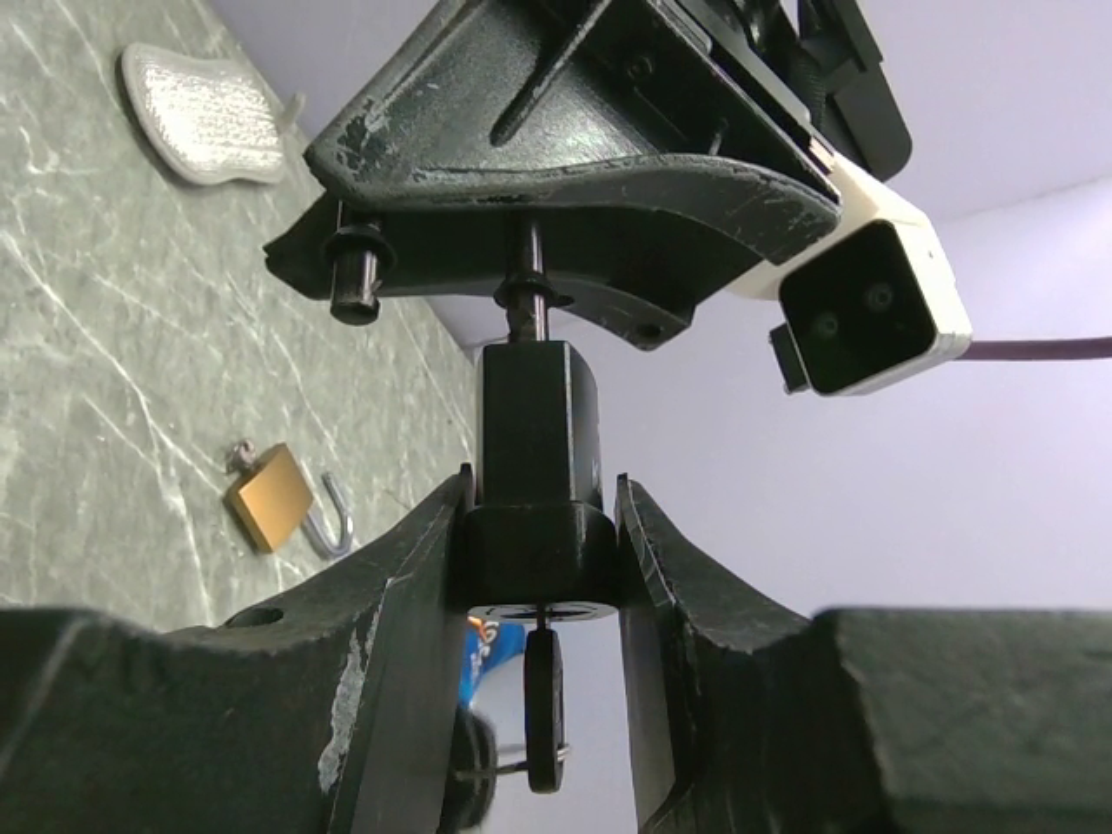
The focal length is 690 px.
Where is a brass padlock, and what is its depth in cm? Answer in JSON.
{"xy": [268, 499], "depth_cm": 46.1}
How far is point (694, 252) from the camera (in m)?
0.198
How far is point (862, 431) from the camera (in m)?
0.764
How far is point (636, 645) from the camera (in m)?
0.097
